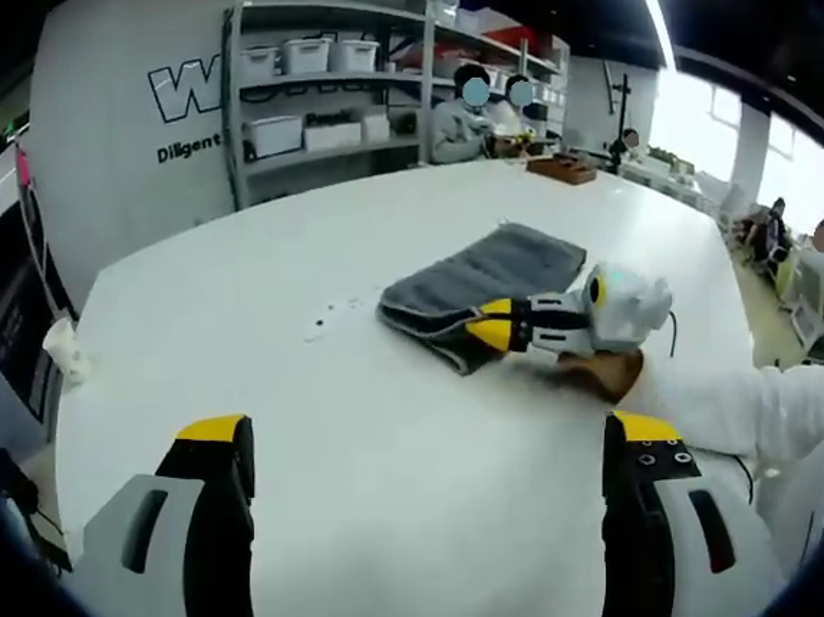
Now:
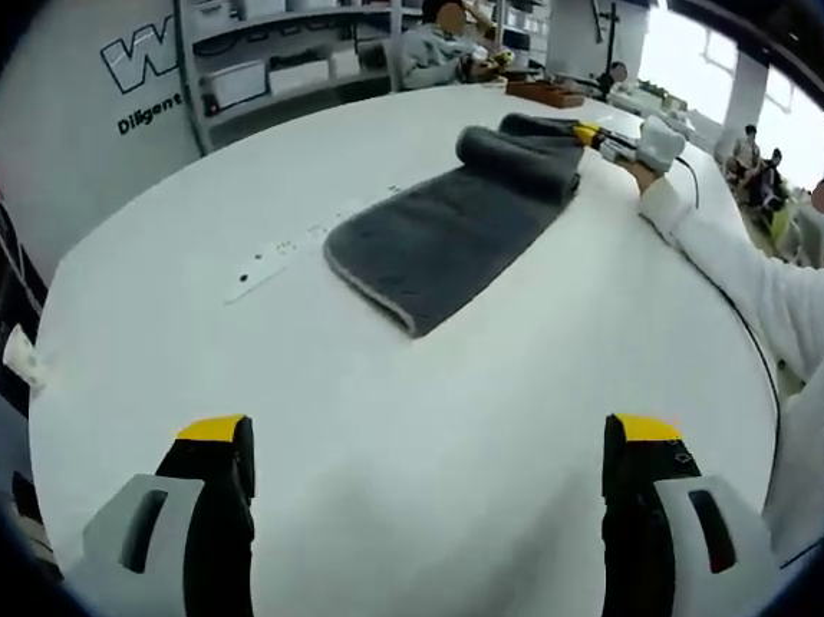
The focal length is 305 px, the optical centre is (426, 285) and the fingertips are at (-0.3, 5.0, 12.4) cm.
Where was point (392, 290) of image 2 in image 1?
[446, 340]
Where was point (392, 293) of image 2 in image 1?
[446, 342]
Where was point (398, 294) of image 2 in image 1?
[450, 344]
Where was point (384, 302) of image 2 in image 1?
[440, 348]
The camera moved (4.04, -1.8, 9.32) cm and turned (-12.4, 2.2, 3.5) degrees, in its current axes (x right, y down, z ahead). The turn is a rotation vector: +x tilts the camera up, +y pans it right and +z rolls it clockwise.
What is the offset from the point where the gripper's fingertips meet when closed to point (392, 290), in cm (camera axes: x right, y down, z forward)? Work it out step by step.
In image 1: (446, 340)
Lens distortion: small
With the camera's turn undone = (446, 340) rotated by (12.4, -2.2, -3.5) degrees = (435, 272)
Parallax in x = 435 - 392 = 43 px
Pixels from centre = 435 - 426 = 9 px
Depth = (focal length × move right - pixels from centre × move ahead) / parallax = (305 × 4.04 - 9 × 9.32) / 43 = (1232.2 - 83.88) / 43 = 1148.32 / 43 = 26.7 cm
Right of the camera = (x - centre x) × depth / focal length = (392 - 426) × 26.7 / 305 = -3.0 cm
Down from the camera = (y - centre y) × depth / focal length = (290 - 285) × 26.7 / 305 = 0.4 cm
From the fingertips = (right, down, depth) - fingertips = (-3.0, 0.4, 26.7) - (-0.3, 5.0, 12.4) = (-2.7, -4.6, 14.3) cm
Is that point where the fingertips would close? no
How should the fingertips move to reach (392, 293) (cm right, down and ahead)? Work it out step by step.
In image 1: (446, 342)
Lens distortion: small
With the camera's turn undone = (446, 342) rotated by (12.4, -2.2, -3.5) degrees = (435, 274)
Parallax in x = 435 - 392 = 43 px
Pixels from centre = 435 - 426 = 9 px
Depth = (focal length × move right - pixels from centre × move ahead) / parallax = (305 × 4.04 - 9 × 9.32) / 43 = (1232.2 - 83.88) / 43 = 1148.32 / 43 = 26.7 cm
Right of the camera = (x - centre x) × depth / focal length = (392 - 426) × 26.7 / 305 = -3.0 cm
Down from the camera = (y - centre y) × depth / focal length = (293 - 285) × 26.7 / 305 = 0.7 cm
From the fingertips = (right, down, depth) - fingertips = (-3.0, 0.7, 26.7) - (-0.3, 5.0, 12.4) = (-2.7, -4.3, 14.3) cm
Is that point where the fingertips would close? no
